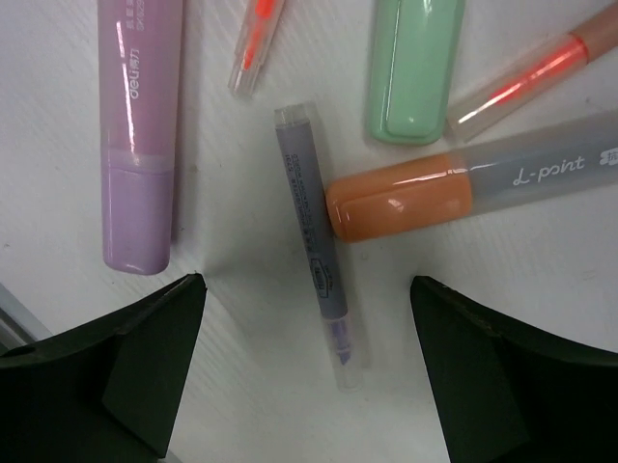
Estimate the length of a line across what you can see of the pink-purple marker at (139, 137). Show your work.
True size ≈ 2.3 cm
Endpoints: (100, 137), (176, 137)
Size in the image = 176 - 100 = 76 px
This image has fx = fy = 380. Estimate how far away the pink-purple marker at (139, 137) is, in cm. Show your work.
Distance = focal length * true size / size in the image = 380 * 2.3 / 76 = 11.5 cm
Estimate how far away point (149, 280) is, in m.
0.156
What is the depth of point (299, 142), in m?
0.123
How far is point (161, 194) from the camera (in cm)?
12.8
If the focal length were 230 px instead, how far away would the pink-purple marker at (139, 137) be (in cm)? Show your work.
Distance = focal length * true size / size in the image = 230 * 2.3 / 76 = 7.0 cm
